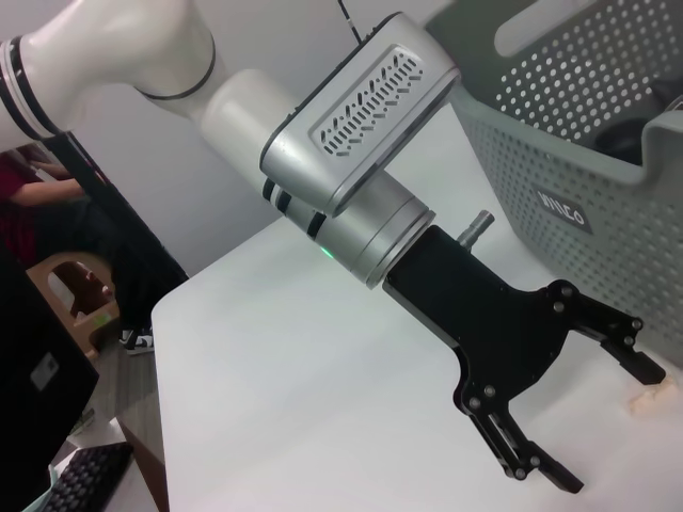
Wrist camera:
Q: Is the spot at x=380, y=79 or is the small black label at x=560, y=209 the farther one from the camera?
A: the small black label at x=560, y=209
Q: What's the depth to the spot at x=512, y=362, in m?
A: 0.330 meters
Q: Give the range difference of the spot at x=92, y=251 relative to the spot at x=34, y=459. [m]
A: 1.541 meters
Q: How far is the small black label at x=560, y=209 located from the spot at x=512, y=362, in m?
A: 0.100 meters
Q: Depth of the spot at x=206, y=334 from the viewer, in m?
A: 0.706 meters
Q: From the camera, how far is the spot at x=493, y=165, in m?
A: 0.453 meters
Q: Report the depth value at the spot at x=443, y=35. [m]
A: 0.487 meters
Q: Estimate the real-world distance between the spot at x=206, y=334 and the spot at x=92, y=251. [m]
A: 1.887 meters
